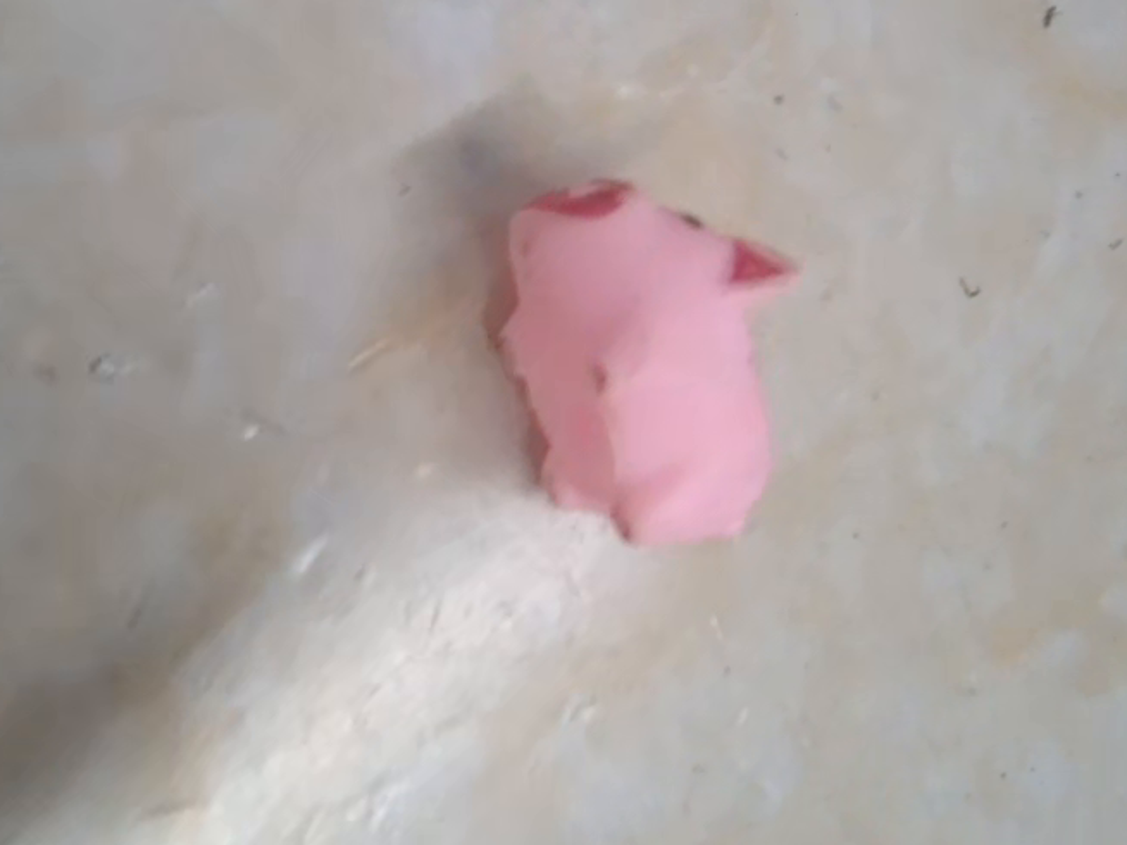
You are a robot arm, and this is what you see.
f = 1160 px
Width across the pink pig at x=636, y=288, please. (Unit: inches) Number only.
1.2
